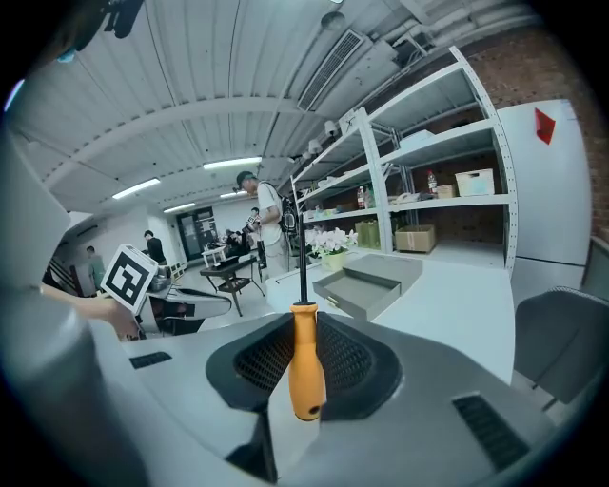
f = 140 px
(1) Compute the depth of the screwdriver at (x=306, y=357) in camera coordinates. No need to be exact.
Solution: about 10 centimetres
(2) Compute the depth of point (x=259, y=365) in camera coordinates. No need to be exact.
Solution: about 6 centimetres
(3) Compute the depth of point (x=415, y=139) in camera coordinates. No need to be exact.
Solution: about 74 centimetres
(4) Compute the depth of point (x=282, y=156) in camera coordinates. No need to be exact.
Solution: about 364 centimetres
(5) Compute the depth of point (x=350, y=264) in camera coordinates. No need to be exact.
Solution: about 55 centimetres
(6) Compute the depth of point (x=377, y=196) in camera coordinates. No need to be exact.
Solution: about 121 centimetres
